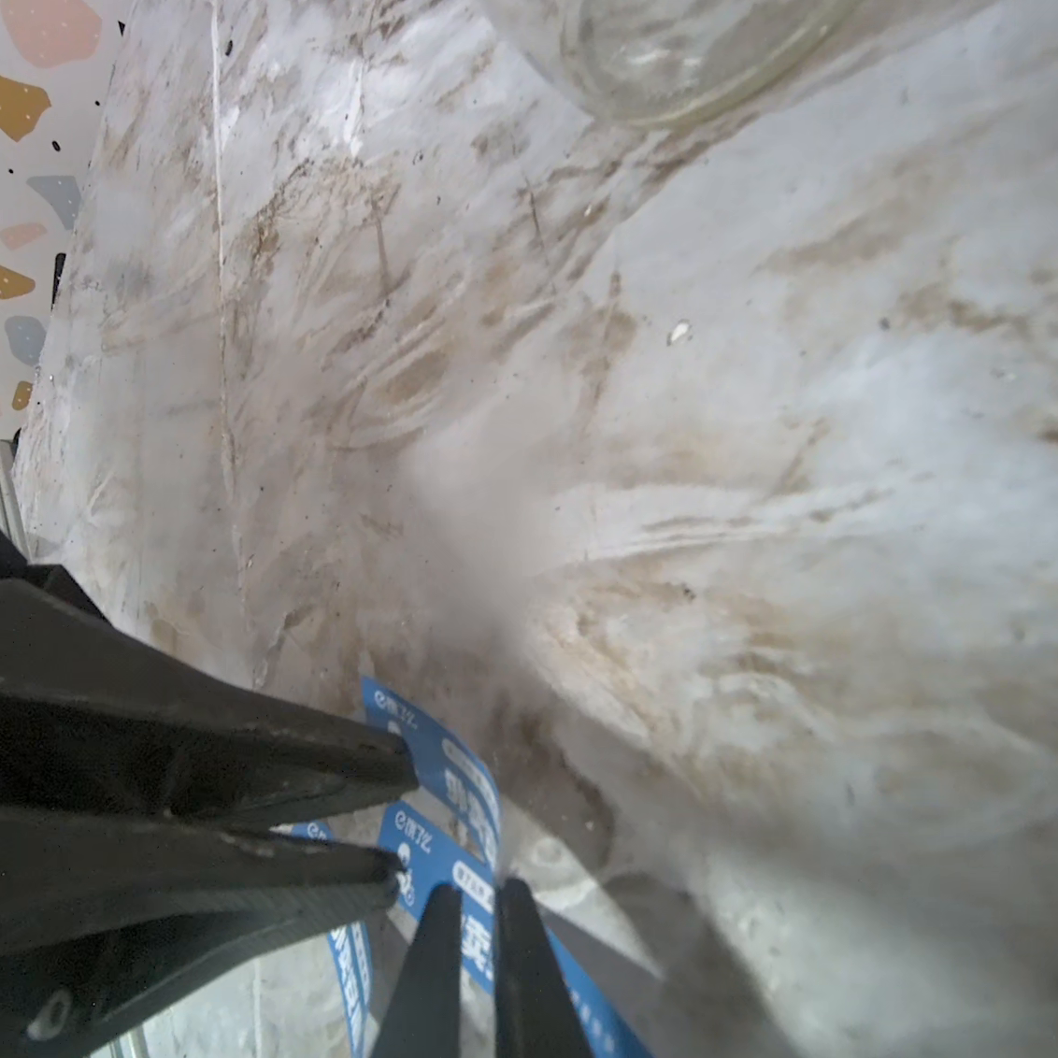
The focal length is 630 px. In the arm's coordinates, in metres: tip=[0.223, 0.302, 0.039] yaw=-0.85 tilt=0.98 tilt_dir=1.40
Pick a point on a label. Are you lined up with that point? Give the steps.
Label: at (473, 806)
Going straight down, the gripper lands at: (575, 886)
Error right in the image: about -0.023 m
Error up in the image: about 0.011 m
Image right, in the arm's axes = (cos(yaw), sin(yaw)) = (cos(-0.85), sin(-0.85)) = (0.660, -0.751)
Image up, in the arm's axes = (-sin(yaw), cos(yaw)) = (0.751, 0.660)
Move = error right * image right + error up * image up = -0.023 * (0.660, -0.751) + 0.011 * (0.751, 0.660) = (-0.007, 0.025) m
Goal = tip + move = (0.223, 0.302) + (-0.007, 0.025) = (0.216, 0.327) m
Length of the move = sqrt((-0.007)^2 + 0.025^2) = 0.026 m
Lined up (within 0.02 m)? 0.026 >= 0.02, so no
